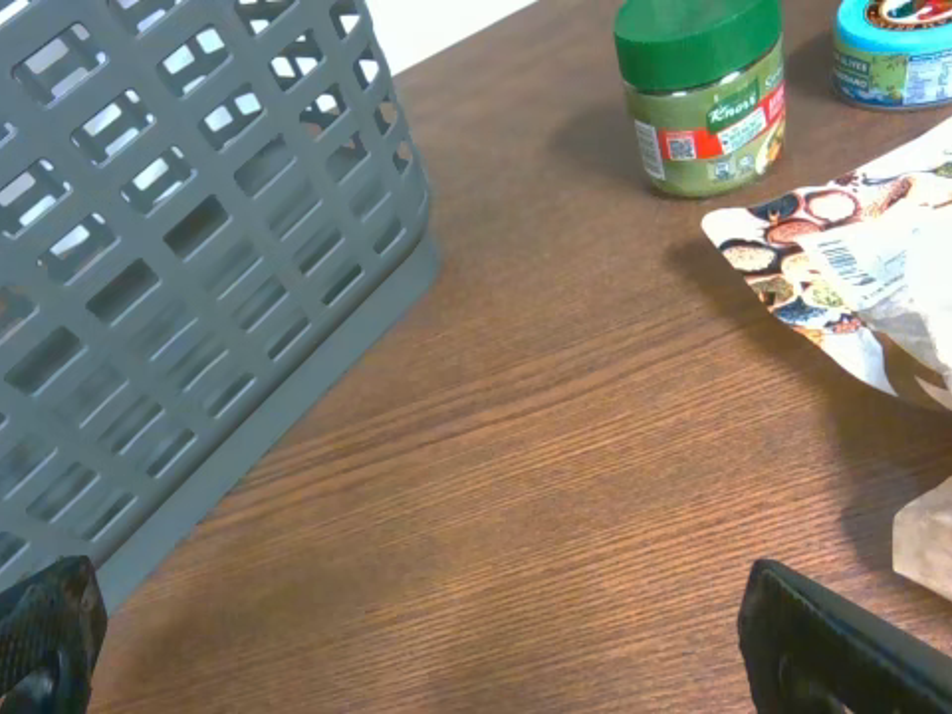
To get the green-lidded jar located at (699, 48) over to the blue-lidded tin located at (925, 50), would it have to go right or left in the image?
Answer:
Right.
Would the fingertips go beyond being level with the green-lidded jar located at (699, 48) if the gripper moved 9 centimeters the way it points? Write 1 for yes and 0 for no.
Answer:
0
